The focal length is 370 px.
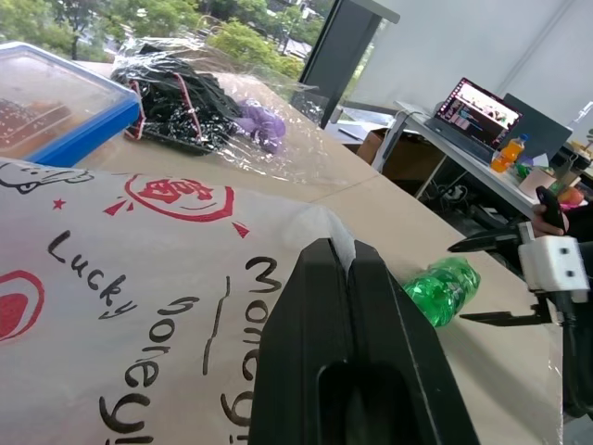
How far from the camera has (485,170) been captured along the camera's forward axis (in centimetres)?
120.9

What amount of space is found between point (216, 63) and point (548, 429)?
570 millimetres

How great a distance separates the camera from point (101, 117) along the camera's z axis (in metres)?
0.300

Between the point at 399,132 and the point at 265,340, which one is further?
the point at 399,132

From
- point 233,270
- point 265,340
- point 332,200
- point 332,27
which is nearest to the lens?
point 265,340

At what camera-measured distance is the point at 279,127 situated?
0.520 m

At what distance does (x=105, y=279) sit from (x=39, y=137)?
0.199 meters

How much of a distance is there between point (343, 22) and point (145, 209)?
4.122 feet

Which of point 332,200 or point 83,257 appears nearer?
point 83,257

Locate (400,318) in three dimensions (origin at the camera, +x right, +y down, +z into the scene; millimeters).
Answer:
(19, 18, 67)

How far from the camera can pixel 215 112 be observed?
1.422ft

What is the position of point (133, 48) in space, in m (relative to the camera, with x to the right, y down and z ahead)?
(-0.218, -0.229, 0.475)

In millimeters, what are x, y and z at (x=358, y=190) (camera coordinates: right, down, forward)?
(90, -49, 561)

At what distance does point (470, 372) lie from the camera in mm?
350

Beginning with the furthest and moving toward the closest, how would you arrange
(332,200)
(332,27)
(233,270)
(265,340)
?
(332,27)
(332,200)
(233,270)
(265,340)

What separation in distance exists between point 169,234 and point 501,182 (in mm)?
1272

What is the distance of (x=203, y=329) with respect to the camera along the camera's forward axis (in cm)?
9.9

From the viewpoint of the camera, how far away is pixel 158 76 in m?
0.426

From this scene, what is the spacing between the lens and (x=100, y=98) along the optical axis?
1.047ft

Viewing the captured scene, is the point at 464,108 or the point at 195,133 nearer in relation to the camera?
the point at 195,133

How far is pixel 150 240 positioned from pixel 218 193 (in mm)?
31

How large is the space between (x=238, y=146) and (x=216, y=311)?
0.370m

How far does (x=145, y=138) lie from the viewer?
1.343ft
